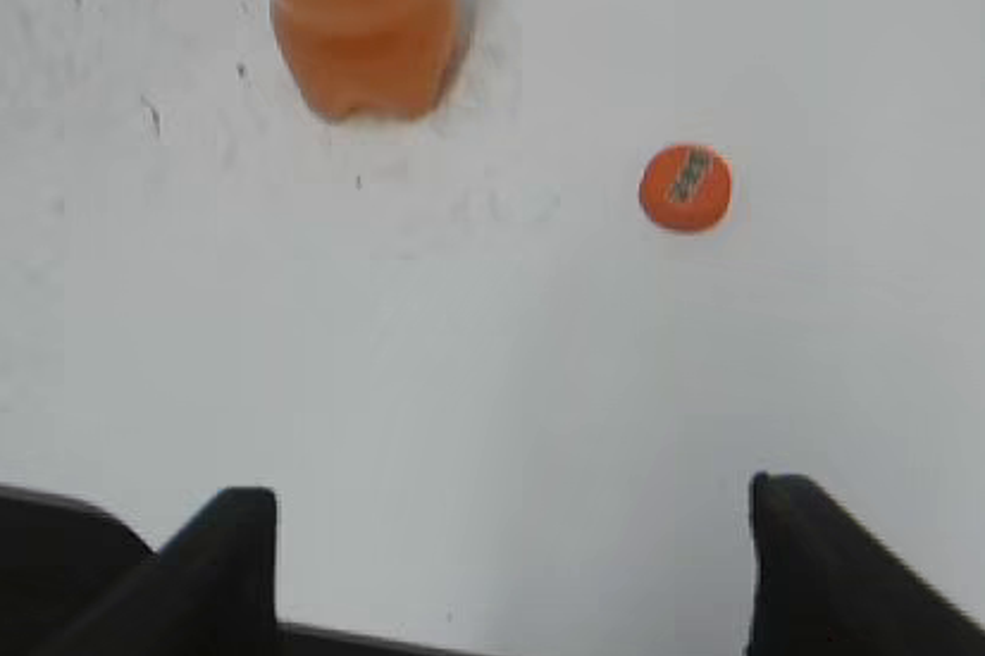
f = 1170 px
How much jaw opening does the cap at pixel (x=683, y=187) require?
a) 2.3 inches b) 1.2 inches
b

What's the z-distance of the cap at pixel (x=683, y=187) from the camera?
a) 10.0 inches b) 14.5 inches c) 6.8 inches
b

